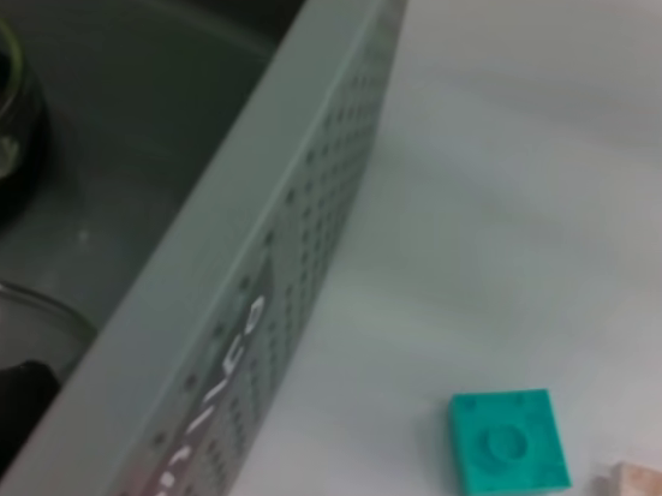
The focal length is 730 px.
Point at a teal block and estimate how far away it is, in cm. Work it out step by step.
Location: (508, 449)
Endpoints: (452, 450), (559, 437)
Size in the image = sqrt((559 - 452)^2 + (450 - 437)^2) = 108 px
True size: about 3.3 cm
Distance = focal length * true size / size in the image = 730 * 3.3 / 108 = 22.3 cm
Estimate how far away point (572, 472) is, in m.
0.239
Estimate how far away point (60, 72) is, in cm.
29.1
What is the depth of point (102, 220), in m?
0.264
